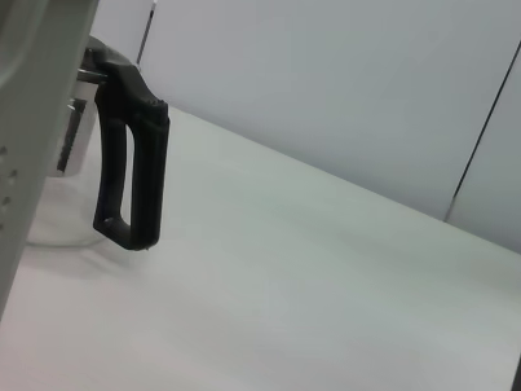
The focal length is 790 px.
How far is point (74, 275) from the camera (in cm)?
45.6
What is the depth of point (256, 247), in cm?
58.8
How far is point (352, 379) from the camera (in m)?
0.46
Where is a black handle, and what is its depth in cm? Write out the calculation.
Position in the image: (126, 104)
Endpoints: (128, 60), (132, 249)
Apparent span = sqrt((132 - 128)^2 + (249 - 60)^2) = 189 px
True span ≈ 11.1 cm
Distance = focal length * true span / apparent span = 790 * 11.1 / 189 = 46.4 cm
